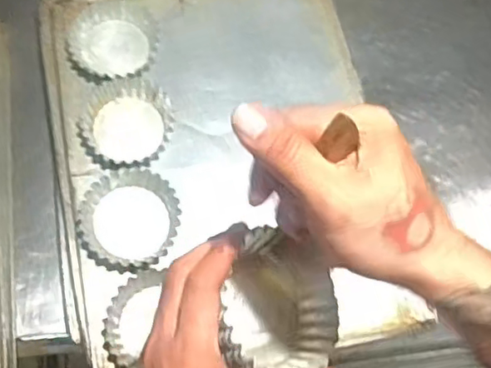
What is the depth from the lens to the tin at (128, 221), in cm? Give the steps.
Edge pixels: (75, 222), (180, 222)
Actual size parallel to the image plane ≈ 10.8 cm
Size in pixels = 180 - 75 = 105 px
Focal length ≈ 590 px
Depth = focal length · actual size / size in pixels = 590 · 10.8 / 105 = 60.7 cm
